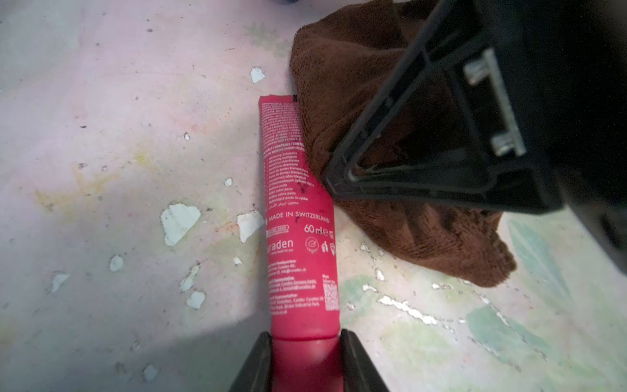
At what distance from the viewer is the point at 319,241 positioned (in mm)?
97

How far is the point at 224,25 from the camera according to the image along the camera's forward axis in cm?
14.7

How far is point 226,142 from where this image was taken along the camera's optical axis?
0.406ft

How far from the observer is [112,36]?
0.134 metres

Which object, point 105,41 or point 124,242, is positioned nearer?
point 124,242

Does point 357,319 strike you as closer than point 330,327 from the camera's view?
No

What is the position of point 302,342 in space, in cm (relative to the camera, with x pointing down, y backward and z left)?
(4.7, -8.3, 0.2)

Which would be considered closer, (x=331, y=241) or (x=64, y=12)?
(x=331, y=241)

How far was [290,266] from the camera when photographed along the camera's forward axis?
0.092m

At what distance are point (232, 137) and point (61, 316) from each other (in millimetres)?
106

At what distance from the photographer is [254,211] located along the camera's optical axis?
0.378 feet

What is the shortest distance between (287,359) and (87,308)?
8.9 centimetres

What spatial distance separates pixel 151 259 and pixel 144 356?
38mm

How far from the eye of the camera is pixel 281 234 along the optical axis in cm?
9.8

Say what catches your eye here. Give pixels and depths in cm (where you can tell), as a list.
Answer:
- bunched brown cloth (349, 82)
- red toothpaste tube (298, 220): 9.8 cm

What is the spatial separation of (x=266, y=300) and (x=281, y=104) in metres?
0.100

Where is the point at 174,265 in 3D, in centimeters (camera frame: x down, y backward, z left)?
(2.5, -10.3, 6.2)

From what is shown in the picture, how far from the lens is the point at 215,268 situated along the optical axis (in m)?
0.105
